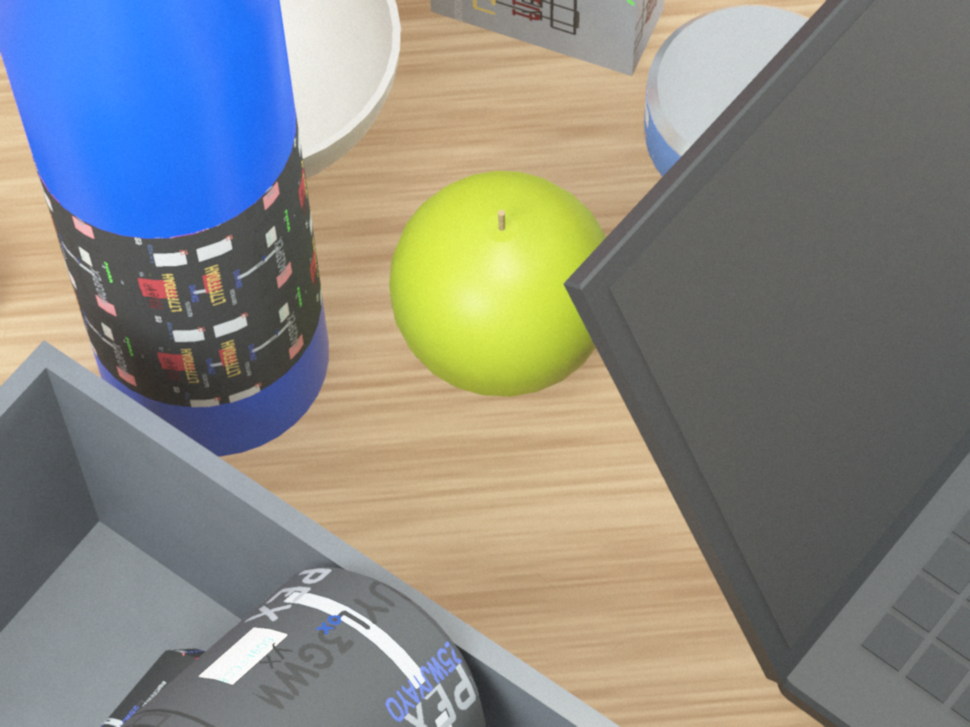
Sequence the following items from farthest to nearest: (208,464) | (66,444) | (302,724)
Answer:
(66,444)
(208,464)
(302,724)

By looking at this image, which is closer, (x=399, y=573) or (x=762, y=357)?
(x=762, y=357)

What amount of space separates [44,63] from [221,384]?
0.610ft

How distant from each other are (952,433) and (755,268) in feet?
0.46

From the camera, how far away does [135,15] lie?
729mm

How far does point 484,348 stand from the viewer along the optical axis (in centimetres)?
90.2

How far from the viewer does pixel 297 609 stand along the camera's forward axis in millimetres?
768

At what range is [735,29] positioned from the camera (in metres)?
1.00

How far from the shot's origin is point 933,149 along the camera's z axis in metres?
0.87

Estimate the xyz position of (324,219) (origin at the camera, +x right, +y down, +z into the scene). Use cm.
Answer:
(-6.4, -5.7, 99.7)

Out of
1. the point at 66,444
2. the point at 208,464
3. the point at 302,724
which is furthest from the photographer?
the point at 66,444

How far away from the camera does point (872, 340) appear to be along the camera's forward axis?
2.854 feet

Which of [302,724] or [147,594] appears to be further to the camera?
[147,594]

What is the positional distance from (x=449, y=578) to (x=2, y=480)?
6.74 inches

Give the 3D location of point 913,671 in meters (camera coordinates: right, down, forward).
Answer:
(0.151, 0.109, 0.885)

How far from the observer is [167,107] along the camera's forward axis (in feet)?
2.46

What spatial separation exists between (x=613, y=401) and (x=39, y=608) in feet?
0.74

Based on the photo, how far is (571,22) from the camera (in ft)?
3.32

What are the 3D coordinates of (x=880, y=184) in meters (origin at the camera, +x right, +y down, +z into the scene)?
(0.134, -0.061, 0.851)

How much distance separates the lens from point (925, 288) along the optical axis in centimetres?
88.3

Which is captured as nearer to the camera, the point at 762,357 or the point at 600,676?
the point at 762,357

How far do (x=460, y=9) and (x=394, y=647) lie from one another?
0.36 m

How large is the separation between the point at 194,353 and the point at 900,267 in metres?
0.25
